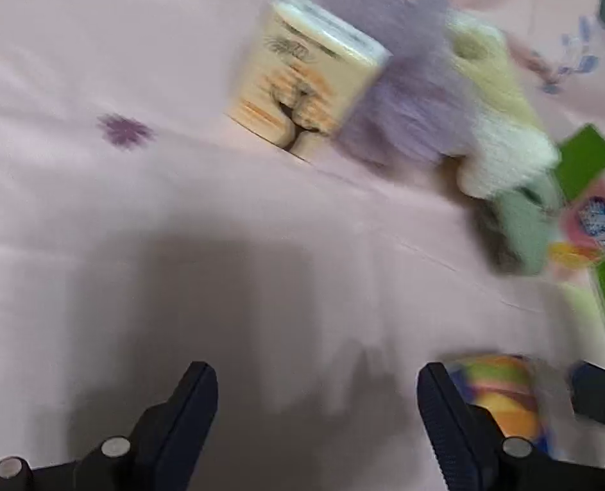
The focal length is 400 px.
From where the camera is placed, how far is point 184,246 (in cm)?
14.4

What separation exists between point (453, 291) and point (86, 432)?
0.18 metres

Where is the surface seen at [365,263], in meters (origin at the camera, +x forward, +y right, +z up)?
(0.179, 0.029, -0.008)

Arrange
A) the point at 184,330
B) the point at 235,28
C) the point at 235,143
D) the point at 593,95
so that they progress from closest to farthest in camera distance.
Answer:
the point at 184,330, the point at 235,143, the point at 235,28, the point at 593,95

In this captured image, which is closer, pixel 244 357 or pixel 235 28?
pixel 244 357

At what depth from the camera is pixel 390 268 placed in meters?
0.18

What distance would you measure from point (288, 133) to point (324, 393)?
12.0cm

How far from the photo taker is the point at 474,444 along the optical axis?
0.07 metres

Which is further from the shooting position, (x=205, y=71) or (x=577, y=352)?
(x=577, y=352)

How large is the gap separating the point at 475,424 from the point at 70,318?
0.12 meters

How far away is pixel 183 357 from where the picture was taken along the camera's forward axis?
12.3 centimetres

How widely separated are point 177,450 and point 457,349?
0.482 ft

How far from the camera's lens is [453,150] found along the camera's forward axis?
180 millimetres

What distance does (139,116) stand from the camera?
16.3cm

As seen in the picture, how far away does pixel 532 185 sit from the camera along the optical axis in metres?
0.19

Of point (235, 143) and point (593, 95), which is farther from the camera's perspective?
point (593, 95)

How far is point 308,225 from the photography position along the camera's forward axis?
17.6cm

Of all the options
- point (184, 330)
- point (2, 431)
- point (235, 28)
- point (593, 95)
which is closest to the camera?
point (2, 431)

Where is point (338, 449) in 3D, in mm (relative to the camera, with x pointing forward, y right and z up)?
(129, 13, -74)

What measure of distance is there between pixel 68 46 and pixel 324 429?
0.22 meters

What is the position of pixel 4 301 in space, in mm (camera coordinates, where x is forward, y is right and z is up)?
(102, -99, -16)

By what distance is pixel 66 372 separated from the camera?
0.337 ft

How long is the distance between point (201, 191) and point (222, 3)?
0.17 m
